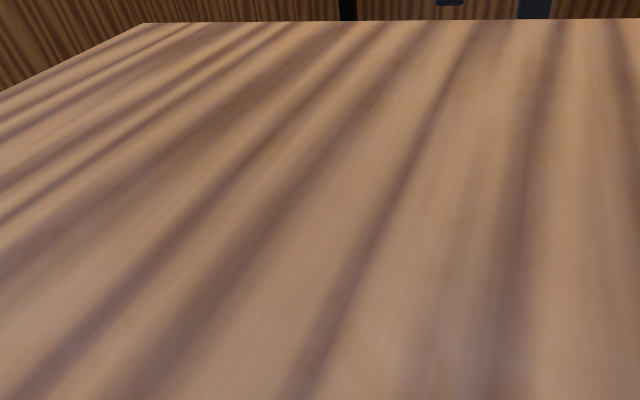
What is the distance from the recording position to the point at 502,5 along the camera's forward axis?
84.49 inches

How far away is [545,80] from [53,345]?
0.311 metres

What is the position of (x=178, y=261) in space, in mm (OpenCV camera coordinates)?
(-64, 28, 193)

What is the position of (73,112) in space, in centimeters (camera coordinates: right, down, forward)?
(-19.9, -7.1, 34.5)

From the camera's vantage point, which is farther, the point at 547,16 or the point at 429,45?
the point at 547,16

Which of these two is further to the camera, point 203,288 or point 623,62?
point 623,62

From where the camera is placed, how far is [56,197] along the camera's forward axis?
24.8 cm

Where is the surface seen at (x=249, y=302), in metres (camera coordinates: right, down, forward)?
(-0.028, 0.041, 0.169)

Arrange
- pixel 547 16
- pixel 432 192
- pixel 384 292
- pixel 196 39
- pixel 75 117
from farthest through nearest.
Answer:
pixel 547 16 > pixel 196 39 > pixel 75 117 > pixel 432 192 > pixel 384 292

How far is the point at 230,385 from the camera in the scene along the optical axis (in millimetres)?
143

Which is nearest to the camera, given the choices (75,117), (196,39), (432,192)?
(432,192)

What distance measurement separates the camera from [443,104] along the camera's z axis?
0.276 meters

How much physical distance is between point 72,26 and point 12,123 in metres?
2.184

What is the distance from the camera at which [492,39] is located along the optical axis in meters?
0.353

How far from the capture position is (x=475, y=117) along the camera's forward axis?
259 mm

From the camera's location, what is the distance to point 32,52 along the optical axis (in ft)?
6.453

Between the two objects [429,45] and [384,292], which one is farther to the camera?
[429,45]

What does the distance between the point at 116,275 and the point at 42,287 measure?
0.110 ft

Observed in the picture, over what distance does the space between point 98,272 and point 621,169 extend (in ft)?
0.817

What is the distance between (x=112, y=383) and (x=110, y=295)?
0.044 metres

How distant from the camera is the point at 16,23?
1887 millimetres

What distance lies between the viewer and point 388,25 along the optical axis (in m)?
0.415

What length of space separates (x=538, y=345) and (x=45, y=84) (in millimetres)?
456
